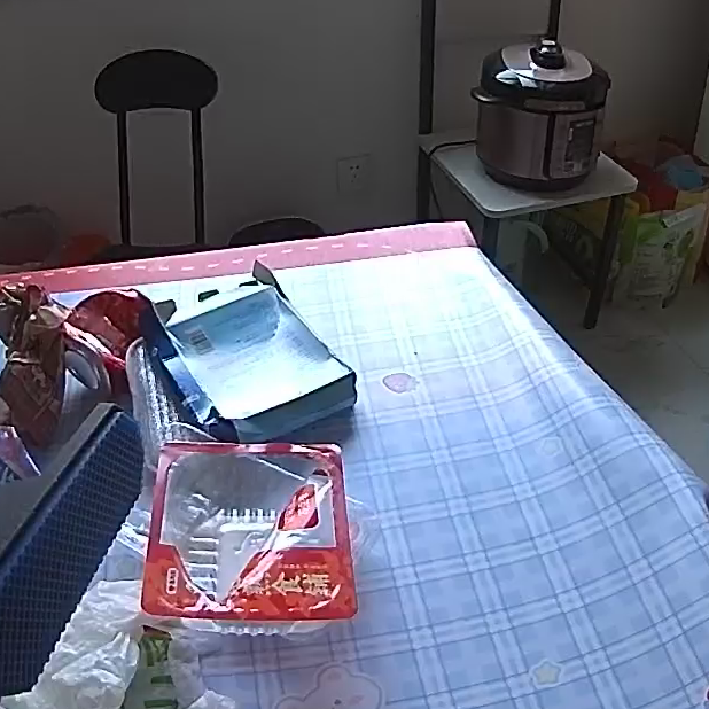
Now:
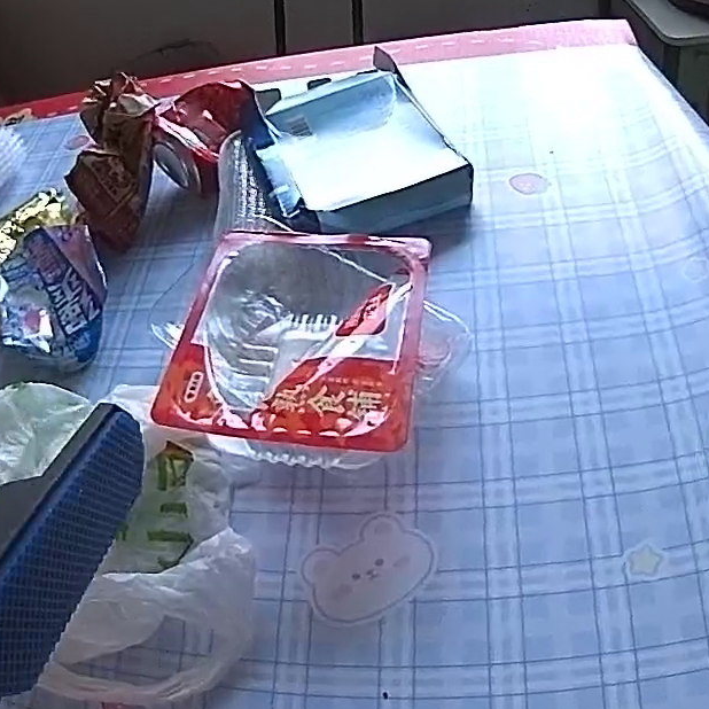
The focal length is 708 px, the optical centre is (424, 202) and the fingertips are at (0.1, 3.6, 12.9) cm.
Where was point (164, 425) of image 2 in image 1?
[153, 613]
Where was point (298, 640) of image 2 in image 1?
out of view
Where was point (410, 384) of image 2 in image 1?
[349, 565]
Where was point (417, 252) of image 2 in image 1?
[331, 457]
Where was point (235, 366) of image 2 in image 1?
[196, 559]
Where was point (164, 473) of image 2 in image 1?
[149, 652]
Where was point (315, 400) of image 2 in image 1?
[278, 584]
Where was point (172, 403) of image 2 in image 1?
[157, 595]
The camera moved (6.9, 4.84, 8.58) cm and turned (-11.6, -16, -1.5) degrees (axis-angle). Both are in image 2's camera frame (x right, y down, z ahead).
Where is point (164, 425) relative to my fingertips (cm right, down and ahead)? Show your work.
In image 1: (153, 613)
Lens distortion: too large to triangulate
Depth ≈ 30.6 cm
Right of the camera ≈ -12.2 cm
Down from the camera ≈ 10.5 cm
From the fingertips = (right, down, depth) - fingertips = (-12.2, 10.5, 30.6) - (0.1, 3.6, 12.9) = (-12.3, 6.9, 17.7) cm
Would closing now pinch that exact spot? no
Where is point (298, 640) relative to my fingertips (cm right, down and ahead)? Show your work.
In image 1: out of view, so can't triangulate
Depth ≈ 29.0 cm
Right of the camera ≈ -6.0 cm
Down from the camera ≈ 21.1 cm
From the fingertips = (right, down, depth) - fingertips = (-6.0, 21.1, 29.0) - (0.1, 3.6, 12.9) = (-6.1, 17.5, 16.1) cm
Would closing now pinch that exact spot? no
